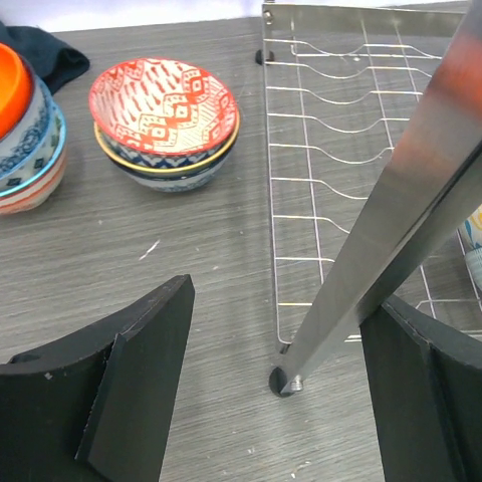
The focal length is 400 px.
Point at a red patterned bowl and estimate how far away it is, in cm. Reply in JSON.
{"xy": [164, 112], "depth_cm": 37.3}
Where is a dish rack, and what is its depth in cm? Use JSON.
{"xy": [344, 80], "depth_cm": 47.9}
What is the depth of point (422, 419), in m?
0.085
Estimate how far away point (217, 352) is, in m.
0.311
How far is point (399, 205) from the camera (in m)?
0.087
